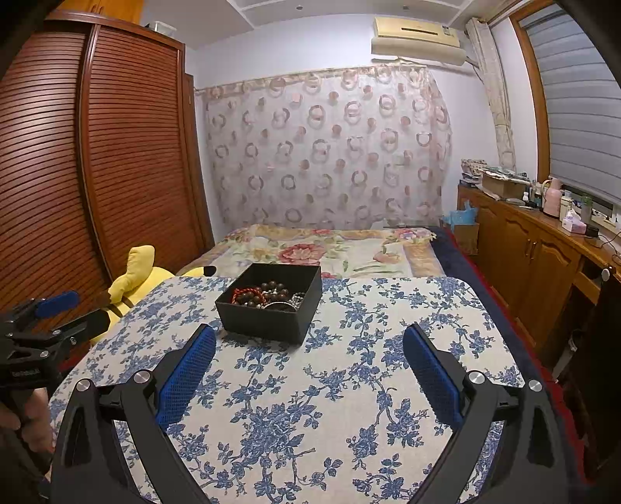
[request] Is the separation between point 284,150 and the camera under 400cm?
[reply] yes
